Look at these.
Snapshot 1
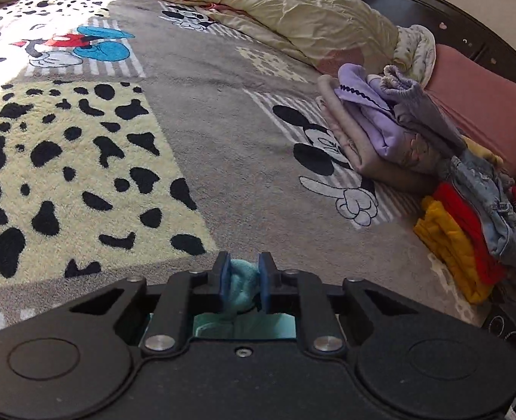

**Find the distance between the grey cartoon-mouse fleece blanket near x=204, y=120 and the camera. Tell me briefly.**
Its depth is about 33.4cm.

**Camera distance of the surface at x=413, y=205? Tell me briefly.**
It's about 44.7cm away.

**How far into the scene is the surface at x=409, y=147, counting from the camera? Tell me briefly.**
About 38.0cm from the camera.

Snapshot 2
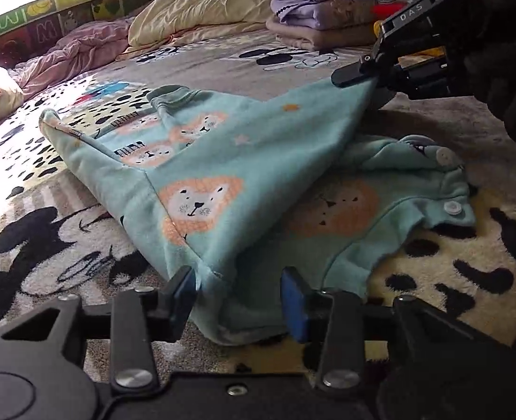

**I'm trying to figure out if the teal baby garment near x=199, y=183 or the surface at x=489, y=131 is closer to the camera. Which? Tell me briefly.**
The teal baby garment near x=199, y=183 is nearer.

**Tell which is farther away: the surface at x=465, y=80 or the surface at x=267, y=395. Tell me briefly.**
The surface at x=465, y=80.

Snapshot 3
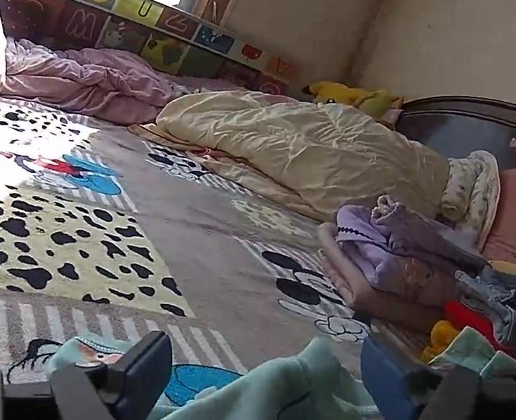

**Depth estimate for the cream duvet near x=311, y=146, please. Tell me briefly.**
About 117.8cm from the camera.

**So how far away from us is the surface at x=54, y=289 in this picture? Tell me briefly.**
Around 41.2cm.

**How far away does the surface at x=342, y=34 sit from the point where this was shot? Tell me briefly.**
Its depth is about 211.9cm.

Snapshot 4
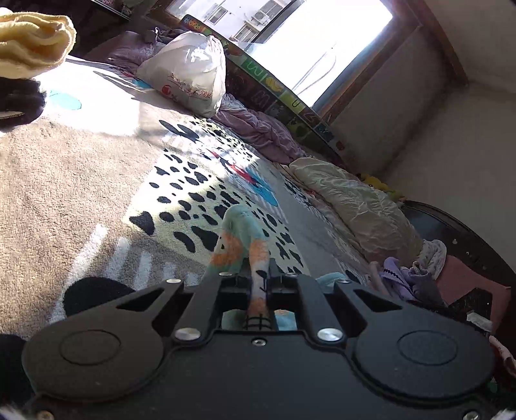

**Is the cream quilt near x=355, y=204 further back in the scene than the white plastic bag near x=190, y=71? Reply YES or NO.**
YES.

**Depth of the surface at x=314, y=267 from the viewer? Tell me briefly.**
Roughly 45.3cm from the viewpoint.

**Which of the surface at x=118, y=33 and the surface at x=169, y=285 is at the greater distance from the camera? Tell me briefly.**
It's the surface at x=118, y=33.

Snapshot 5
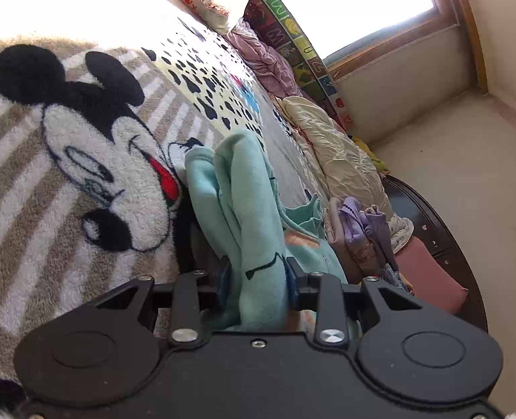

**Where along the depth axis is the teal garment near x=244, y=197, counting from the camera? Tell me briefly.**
It's roughly 13.9cm from the lens.

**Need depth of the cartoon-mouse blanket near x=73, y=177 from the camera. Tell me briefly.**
The cartoon-mouse blanket near x=73, y=177 sits about 11.0cm away.

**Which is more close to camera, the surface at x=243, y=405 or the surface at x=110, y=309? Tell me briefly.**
I'd say the surface at x=243, y=405.

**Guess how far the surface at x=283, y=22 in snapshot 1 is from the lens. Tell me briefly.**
Maybe 67.3cm.

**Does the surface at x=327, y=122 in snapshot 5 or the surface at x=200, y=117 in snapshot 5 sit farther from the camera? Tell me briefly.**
That's the surface at x=327, y=122 in snapshot 5.

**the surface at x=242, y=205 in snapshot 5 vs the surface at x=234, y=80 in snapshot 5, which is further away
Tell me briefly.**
I'd go with the surface at x=234, y=80 in snapshot 5.

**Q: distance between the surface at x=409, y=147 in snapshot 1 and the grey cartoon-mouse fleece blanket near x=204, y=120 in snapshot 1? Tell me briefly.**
Somewhere around 30.2cm.

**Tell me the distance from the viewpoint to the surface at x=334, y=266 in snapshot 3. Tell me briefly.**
Depth: 77.0cm.

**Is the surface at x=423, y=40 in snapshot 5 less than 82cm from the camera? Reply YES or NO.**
NO.

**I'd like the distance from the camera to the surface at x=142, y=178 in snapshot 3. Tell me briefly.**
Somewhere near 89.2cm.

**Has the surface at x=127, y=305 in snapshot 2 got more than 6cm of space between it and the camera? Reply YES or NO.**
YES.

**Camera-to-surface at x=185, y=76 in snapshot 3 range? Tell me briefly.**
The camera is 185.2cm from the surface at x=185, y=76 in snapshot 3.

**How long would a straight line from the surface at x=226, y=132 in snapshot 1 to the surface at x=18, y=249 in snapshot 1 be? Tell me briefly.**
roughly 26.0cm

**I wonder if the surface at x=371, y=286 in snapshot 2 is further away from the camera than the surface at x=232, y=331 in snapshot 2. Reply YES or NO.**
YES.

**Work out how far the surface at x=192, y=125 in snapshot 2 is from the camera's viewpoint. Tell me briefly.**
Around 34.3cm.

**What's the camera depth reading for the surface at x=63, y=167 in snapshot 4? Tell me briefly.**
It's about 18.2cm away.

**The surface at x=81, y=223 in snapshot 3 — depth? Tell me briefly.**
The camera is 57.1cm from the surface at x=81, y=223 in snapshot 3.

